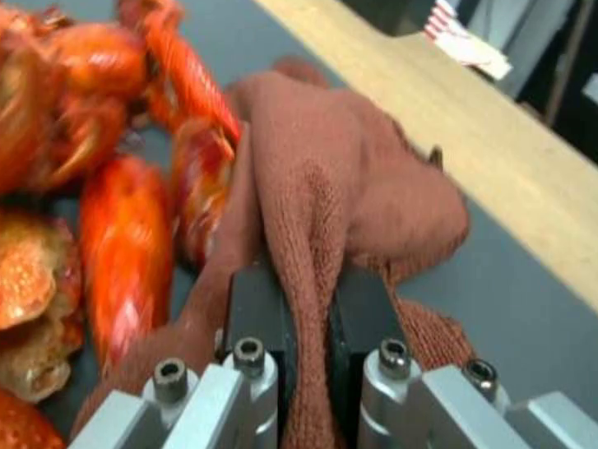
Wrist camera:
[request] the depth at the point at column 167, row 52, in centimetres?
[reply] 17.5 centimetres
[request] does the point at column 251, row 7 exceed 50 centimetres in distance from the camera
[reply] No
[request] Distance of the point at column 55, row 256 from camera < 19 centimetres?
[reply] Yes
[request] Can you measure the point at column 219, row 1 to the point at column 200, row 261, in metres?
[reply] 0.231 metres
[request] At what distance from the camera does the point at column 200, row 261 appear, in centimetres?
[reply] 14.5 centimetres
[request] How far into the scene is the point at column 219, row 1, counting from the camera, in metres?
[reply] 0.322 metres
